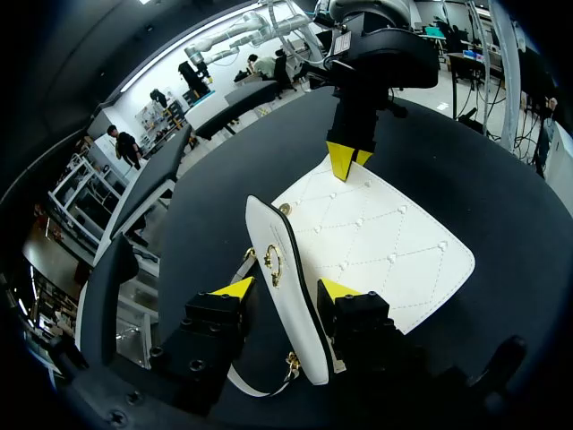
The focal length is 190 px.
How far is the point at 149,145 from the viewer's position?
412.3 cm

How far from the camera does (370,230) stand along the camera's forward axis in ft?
0.50

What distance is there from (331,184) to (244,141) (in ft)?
1.42

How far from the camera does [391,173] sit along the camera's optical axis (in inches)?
9.59

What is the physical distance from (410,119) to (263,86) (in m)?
1.24

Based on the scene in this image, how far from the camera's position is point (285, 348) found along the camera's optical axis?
164 mm

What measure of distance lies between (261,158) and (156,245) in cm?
234.7

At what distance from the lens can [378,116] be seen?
0.35 meters

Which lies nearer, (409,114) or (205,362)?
(205,362)

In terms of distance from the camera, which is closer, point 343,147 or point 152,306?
point 343,147

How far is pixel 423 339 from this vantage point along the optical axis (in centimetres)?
11.0

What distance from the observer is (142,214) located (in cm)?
101.2

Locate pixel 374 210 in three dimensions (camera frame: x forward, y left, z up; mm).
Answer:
(158, -79, 2)

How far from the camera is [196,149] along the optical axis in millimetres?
3917

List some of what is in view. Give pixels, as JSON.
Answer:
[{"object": "gold ring clasp", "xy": [273, 263]}]

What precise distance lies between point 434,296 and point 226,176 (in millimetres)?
470

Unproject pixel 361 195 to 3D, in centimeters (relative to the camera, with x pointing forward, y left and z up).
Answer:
(17.3, -7.2, 1.7)

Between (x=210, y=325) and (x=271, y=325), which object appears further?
(x=271, y=325)
